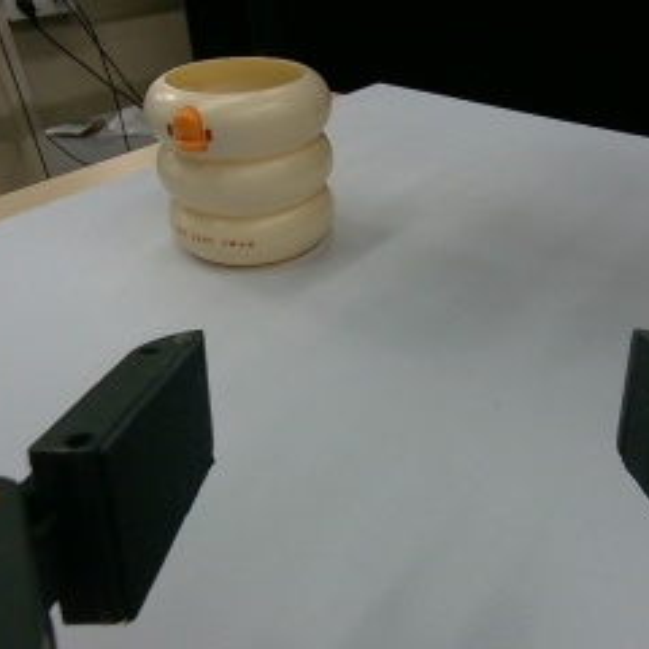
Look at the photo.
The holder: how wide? Something like 9.6 centimeters.
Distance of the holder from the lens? The depth is 30.8 centimeters.
